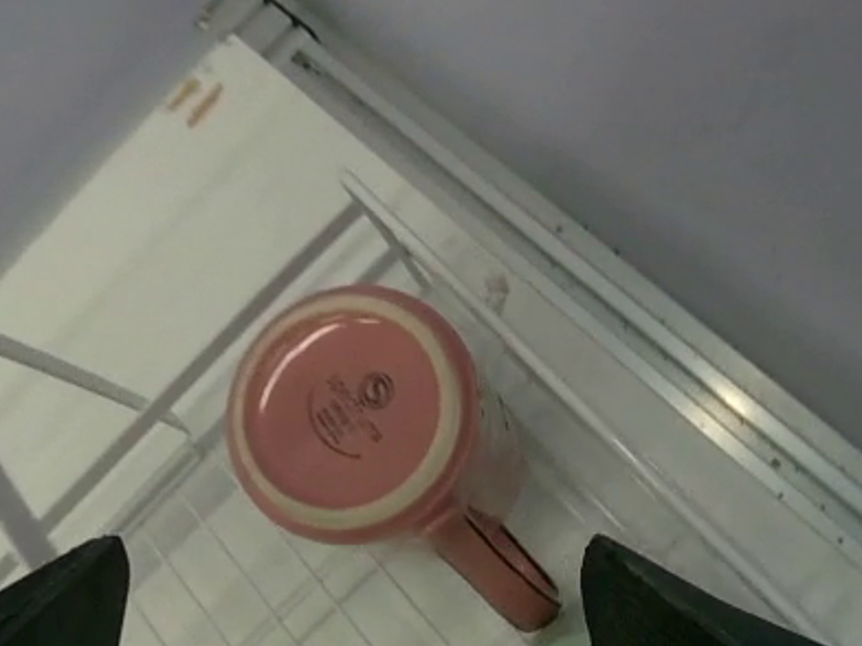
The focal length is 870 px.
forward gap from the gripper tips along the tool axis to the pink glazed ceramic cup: 9.0 cm
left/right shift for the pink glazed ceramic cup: 0.6 cm right
